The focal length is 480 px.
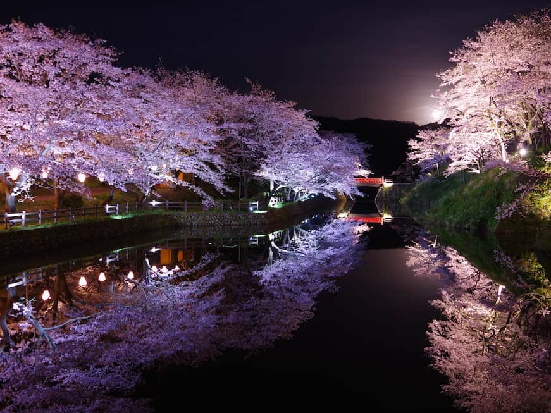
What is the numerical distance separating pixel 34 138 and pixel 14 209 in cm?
408

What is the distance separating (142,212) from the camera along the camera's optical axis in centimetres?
2951

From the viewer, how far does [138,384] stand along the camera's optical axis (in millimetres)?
7262

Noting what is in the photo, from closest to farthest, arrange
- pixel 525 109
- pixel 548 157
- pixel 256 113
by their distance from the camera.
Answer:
pixel 548 157
pixel 525 109
pixel 256 113

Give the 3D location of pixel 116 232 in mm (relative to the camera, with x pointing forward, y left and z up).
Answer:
(25791, 8503, -1387)

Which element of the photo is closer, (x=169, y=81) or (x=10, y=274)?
(x=10, y=274)

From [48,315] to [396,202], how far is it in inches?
2309

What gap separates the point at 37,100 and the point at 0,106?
1.29m

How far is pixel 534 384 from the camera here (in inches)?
291

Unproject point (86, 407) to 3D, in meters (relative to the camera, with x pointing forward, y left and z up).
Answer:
(6.45, 2.53, -2.69)

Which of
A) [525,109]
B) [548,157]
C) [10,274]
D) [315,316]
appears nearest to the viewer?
[315,316]

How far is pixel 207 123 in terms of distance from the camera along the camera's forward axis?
3137 cm

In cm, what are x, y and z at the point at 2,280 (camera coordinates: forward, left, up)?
(1471, 827, -225)

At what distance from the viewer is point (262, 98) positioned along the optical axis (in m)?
38.0

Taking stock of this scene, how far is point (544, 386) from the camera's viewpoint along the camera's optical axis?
730 cm

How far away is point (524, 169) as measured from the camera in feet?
68.1

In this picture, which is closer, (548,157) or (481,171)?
(548,157)

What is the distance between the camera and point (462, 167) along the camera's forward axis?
113ft

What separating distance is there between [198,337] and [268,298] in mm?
3613

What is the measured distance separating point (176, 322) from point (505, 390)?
6.47 meters

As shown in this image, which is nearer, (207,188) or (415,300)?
(415,300)

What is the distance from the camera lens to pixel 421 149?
151 ft

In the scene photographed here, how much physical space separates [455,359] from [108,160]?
1908 cm
